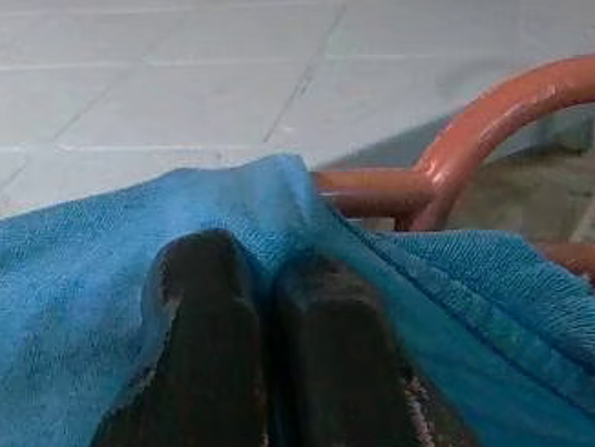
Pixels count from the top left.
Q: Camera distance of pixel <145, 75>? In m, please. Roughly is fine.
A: 0.46 metres
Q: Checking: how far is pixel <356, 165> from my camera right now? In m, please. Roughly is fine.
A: 0.37 metres
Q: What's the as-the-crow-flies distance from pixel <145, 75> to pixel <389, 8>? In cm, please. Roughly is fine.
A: 20 centimetres
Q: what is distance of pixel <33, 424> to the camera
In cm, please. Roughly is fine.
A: 11 centimetres
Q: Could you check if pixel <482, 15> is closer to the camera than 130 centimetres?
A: yes
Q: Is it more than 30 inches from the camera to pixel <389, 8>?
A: no
